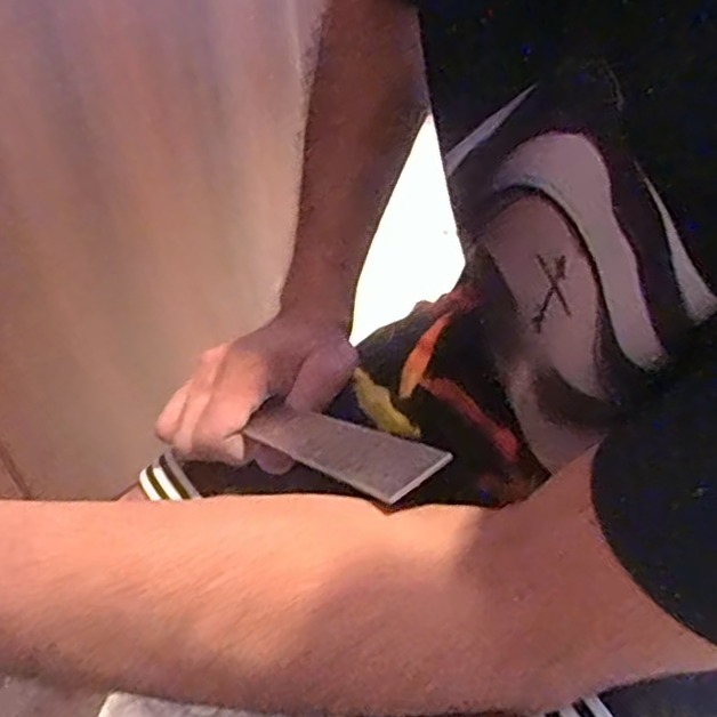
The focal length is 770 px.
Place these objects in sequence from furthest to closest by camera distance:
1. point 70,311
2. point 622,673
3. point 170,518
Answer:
point 70,311, point 170,518, point 622,673

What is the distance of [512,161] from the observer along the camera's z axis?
1.122 ft

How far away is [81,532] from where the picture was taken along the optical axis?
0.822 feet

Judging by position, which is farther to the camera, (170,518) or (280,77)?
(280,77)

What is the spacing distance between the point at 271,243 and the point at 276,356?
68.4 cm

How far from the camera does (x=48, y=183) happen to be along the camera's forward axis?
24.71 inches

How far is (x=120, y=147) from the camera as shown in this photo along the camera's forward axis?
722 millimetres

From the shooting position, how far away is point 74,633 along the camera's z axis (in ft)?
0.777

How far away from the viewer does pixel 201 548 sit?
0.805 feet

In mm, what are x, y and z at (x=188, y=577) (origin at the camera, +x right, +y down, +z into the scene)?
(-53, 68, 238)

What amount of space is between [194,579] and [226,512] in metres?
0.033

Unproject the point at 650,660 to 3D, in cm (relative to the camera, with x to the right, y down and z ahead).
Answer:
(8.6, 8.9, 22.6)

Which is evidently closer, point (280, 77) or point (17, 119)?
point (17, 119)

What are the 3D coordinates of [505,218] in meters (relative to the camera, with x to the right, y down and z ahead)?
(0.068, -0.064, 0.354)

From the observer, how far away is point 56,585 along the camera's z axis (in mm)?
235

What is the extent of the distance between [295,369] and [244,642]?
0.753 ft

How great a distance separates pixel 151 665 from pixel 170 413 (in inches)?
9.17

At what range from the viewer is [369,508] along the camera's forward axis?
27.6cm

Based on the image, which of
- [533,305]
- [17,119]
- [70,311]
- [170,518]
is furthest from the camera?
[70,311]

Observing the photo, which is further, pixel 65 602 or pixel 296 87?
pixel 296 87

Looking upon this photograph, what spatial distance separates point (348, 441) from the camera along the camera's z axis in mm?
336

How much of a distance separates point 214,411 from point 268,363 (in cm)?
4.1

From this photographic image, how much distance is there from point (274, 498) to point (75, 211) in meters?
0.482
